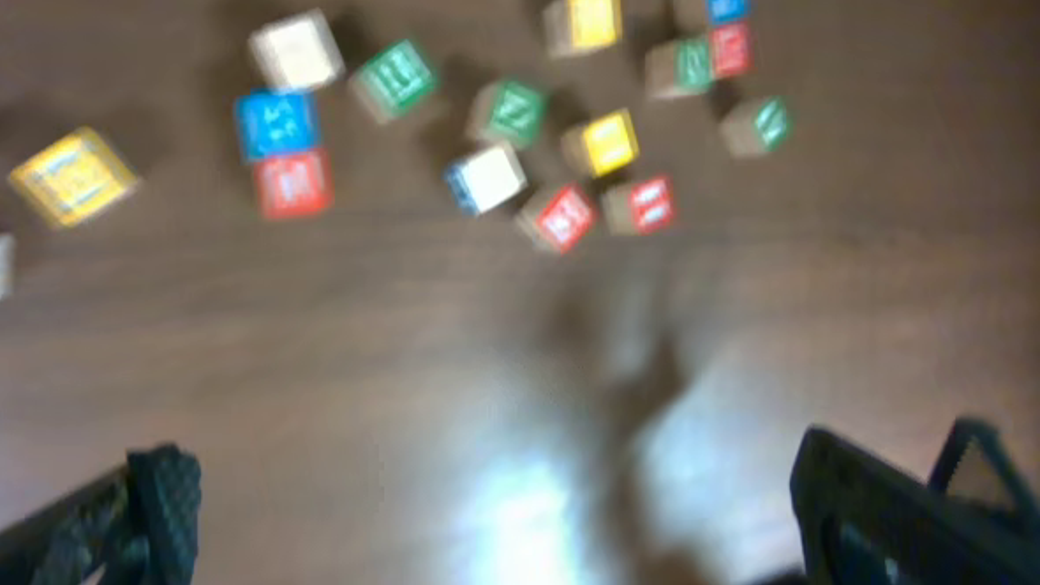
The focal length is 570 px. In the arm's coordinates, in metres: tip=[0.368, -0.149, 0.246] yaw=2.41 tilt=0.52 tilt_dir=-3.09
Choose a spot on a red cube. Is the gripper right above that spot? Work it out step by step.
Red cube: pixel (293, 185)
Spot straight below the gripper: (305, 287)
Gap right in the picture ≈ -0.008 m
Gap up in the picture ≈ 0.057 m
Picture right, in the arm's axes = (cos(yaw), sin(yaw)) = (cos(2.41), sin(2.41)) = (-0.744, 0.668)
Picture up, in the arm's axes = (-sin(yaw), cos(yaw)) = (-0.668, -0.744)
Move = gap right × picture right + gap up × picture up = -0.008 × (-0.744, 0.668) + 0.057 × (-0.668, -0.744) = (-0.032, -0.048) m
New position = tip + move = (0.368, -0.149) + (-0.032, -0.048) = (0.336, -0.197) m
Length of the move = √((-0.032)² + (-0.048)²) = 0.058 m
Lined up (within 0.02 m)? 0.058 ≥ 0.02, so no
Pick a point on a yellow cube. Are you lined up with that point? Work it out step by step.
Yellow cube: pixel (74, 180)
Spot straight below the gripper: (305, 287)
Gap right in the picture ≈ -0.105 m
Gap up in the picture ≈ 0.057 m
Picture right, in the arm's axes = (cos(yaw), sin(yaw)) = (cos(2.41), sin(2.41)) = (-0.744, 0.668)
Picture up, in the arm's axes = (-sin(yaw), cos(yaw)) = (-0.668, -0.744)
Move = gap right × picture right + gap up × picture up = -0.105 × (-0.744, 0.668) + 0.057 × (-0.668, -0.744) = (0.040, -0.113) m
New position = tip + move = (0.368, -0.149) + (0.040, -0.113) = (0.408, -0.262) m
Length of the move = √(0.040² + (-0.113)²) = 0.120 m
Lined up (within 0.02 m)? 0.120 ≥ 0.02, so no
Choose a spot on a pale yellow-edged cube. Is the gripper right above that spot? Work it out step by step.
Pale yellow-edged cube: pixel (600, 141)
Spot straight below the gripper: (305, 287)
Gap right in the picture ≈ 0.178 m
Gap up in the picture ≈ 0.091 m
Picture right, in the arm's axes = (cos(yaw), sin(yaw)) = (cos(2.41), sin(2.41)) = (-0.744, 0.668)
Picture up, in the arm's axes = (-sin(yaw), cos(yaw)) = (-0.668, -0.744)
Move = gap right × picture right + gap up × picture up = 0.178 × (-0.744, 0.668) + 0.091 × (-0.668, -0.744) = (-0.193, 0.051) m
New position = tip + move = (0.368, -0.149) + (-0.193, 0.051) = (0.175, -0.098) m
Length of the move = √((-0.193)² + 0.051²) = 0.200 m
Lined up (within 0.02 m)? 0.200 ≥ 0.02, so no
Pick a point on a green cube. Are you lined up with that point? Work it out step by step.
Green cube: pixel (508, 110)
Spot straight below the gripper: (305, 287)
Gap right in the picture ≈ 0.113 m
Gap up in the picture ≈ 0.105 m
Picture right, in the arm's axes = (cos(yaw), sin(yaw)) = (cos(2.41), sin(2.41)) = (-0.744, 0.668)
Picture up, in the arm's axes = (-sin(yaw), cos(yaw)) = (-0.668, -0.744)
Move = gap right × picture right + gap up × picture up = 0.113 × (-0.744, 0.668) + 0.105 × (-0.668, -0.744) = (-0.154, -0.003) m
New position = tip + move = (0.368, -0.149) + (-0.154, -0.003) = (0.214, -0.152) m
Length of the move = √((-0.154)² + (-0.003)²) = 0.154 m
Lined up (within 0.02 m)? 0.154 ≥ 0.02, so no
